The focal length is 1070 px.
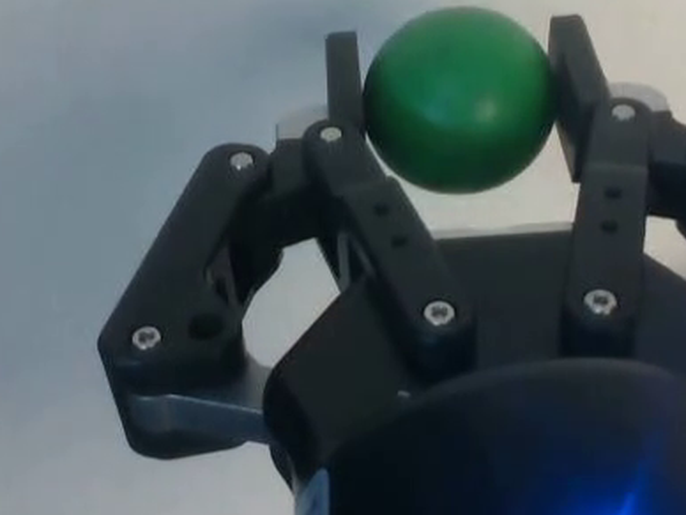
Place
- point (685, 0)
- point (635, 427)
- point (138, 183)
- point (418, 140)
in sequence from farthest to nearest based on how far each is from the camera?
point (138, 183) → point (685, 0) → point (418, 140) → point (635, 427)

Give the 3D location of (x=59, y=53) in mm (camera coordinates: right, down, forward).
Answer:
(-85, -61, 319)

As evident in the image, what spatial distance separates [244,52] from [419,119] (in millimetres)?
130

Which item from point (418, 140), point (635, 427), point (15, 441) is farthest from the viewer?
point (15, 441)

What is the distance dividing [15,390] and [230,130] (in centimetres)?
14.9

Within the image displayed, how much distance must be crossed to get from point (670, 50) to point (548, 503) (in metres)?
0.239

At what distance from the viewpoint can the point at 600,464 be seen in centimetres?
10.9

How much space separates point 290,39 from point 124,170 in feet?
0.239

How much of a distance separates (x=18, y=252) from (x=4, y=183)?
0.097 feet

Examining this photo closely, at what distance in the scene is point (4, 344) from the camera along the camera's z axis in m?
0.397

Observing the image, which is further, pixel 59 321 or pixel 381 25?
pixel 59 321

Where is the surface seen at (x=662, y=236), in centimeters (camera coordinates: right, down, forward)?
(11.3, -0.8, 38.5)

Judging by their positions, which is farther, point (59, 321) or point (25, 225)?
point (59, 321)

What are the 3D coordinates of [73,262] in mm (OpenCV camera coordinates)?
(-93, 2, 372)

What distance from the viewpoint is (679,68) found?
1.050 feet

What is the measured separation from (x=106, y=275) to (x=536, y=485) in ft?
0.938

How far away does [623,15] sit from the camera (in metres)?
0.309

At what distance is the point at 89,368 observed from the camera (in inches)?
15.96

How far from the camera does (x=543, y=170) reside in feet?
1.130

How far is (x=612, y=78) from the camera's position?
32.3 centimetres

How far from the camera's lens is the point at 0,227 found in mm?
362

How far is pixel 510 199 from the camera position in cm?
35.2

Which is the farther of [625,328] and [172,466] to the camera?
[172,466]
